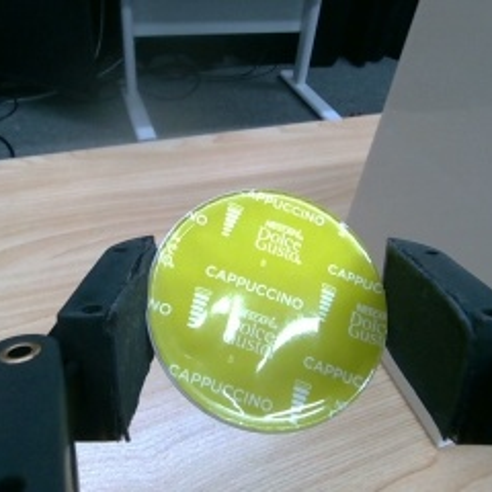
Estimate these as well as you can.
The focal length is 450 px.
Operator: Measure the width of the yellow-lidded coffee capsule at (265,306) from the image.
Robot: 1.8 inches
